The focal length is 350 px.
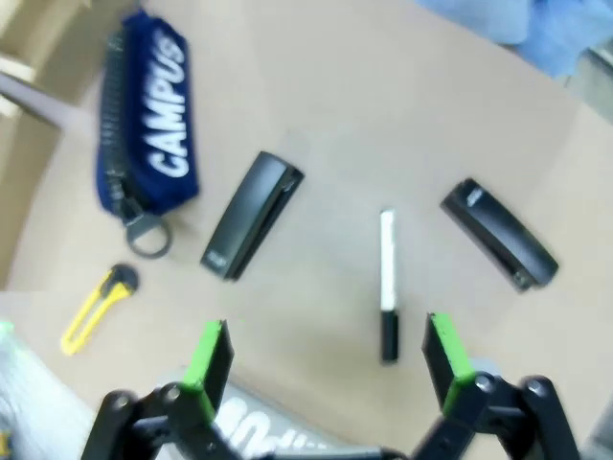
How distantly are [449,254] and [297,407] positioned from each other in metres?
0.20

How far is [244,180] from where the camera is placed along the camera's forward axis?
10.60 inches

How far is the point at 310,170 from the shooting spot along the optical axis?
1.035 feet

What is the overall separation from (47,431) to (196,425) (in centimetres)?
70.7

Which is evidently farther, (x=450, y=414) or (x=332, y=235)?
(x=332, y=235)

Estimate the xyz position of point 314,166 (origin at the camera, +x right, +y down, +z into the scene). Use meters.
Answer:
(0.007, -0.065, 0.315)

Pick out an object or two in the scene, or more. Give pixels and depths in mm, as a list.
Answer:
- tan table (383, 114): 312 mm
- yellow utility knife (96, 311): 330 mm

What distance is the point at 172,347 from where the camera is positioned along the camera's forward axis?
0.32 m

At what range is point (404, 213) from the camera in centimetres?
30.4

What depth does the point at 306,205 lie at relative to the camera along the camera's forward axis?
314mm

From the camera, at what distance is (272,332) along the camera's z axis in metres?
0.31

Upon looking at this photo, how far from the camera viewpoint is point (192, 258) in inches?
12.71

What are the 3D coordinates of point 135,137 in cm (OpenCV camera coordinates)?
(-14.5, -8.5, 26.5)

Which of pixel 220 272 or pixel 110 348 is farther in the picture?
pixel 110 348

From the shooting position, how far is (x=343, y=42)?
1.052ft

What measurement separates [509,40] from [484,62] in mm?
64

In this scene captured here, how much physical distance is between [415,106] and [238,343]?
28.0cm
